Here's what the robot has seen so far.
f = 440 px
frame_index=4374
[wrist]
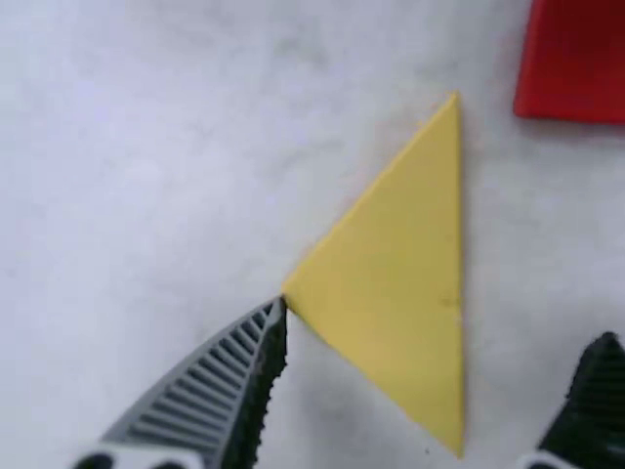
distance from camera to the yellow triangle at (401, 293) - 116 mm.
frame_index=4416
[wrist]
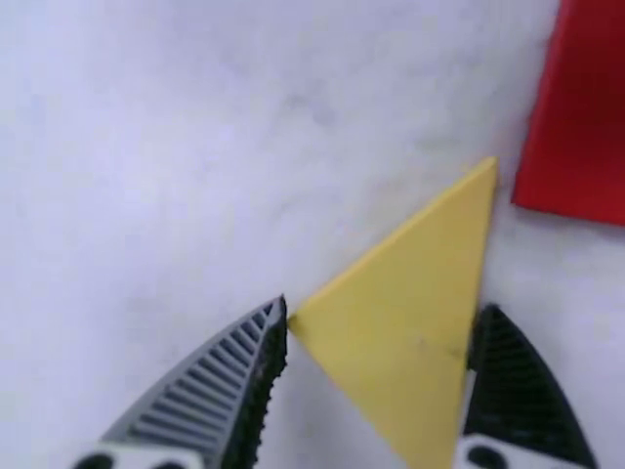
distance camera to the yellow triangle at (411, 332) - 112 mm.
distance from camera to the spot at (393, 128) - 102 mm.
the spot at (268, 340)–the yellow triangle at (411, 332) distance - 36 mm.
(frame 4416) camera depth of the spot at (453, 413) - 114 mm.
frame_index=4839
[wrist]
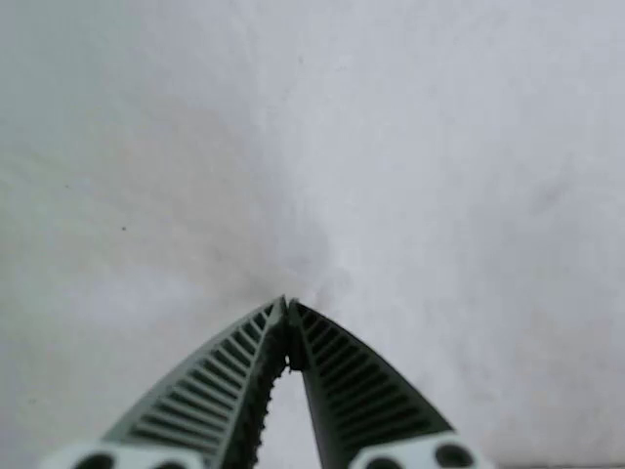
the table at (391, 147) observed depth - 117 mm.
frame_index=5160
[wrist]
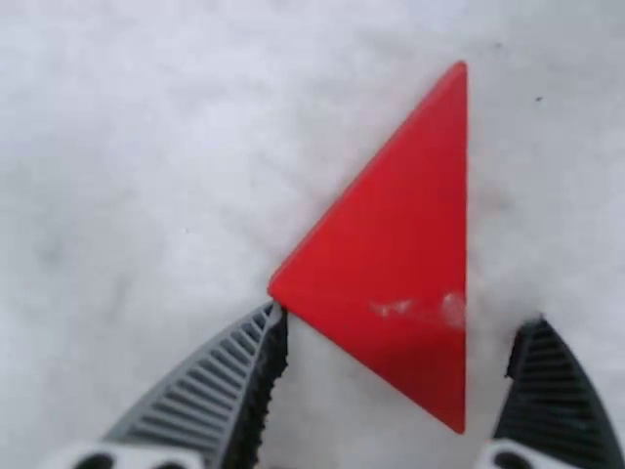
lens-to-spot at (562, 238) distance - 107 mm.
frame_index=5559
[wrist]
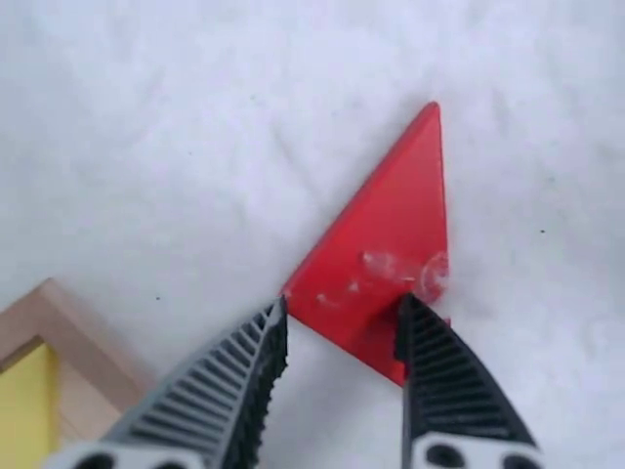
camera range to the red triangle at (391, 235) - 113 mm.
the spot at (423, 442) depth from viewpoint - 75 mm.
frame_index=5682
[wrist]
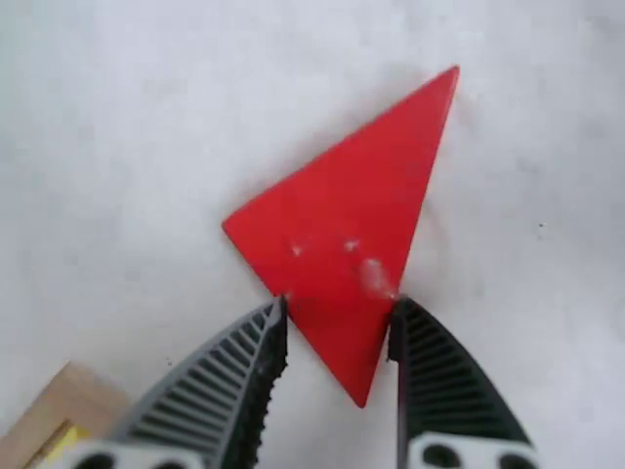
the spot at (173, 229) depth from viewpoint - 115 mm.
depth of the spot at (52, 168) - 110 mm.
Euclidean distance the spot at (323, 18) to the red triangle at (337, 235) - 51 mm.
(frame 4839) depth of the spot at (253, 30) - 110 mm.
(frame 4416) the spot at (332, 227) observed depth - 110 mm.
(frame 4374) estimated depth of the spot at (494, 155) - 104 mm.
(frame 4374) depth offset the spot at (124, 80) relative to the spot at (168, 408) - 33 mm.
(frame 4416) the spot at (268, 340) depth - 103 mm.
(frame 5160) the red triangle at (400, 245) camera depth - 107 mm.
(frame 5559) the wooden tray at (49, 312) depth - 116 mm.
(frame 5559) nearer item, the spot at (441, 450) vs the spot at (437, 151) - The spot at (441, 450).
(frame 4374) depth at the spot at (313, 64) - 108 mm.
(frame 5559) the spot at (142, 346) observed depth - 128 mm.
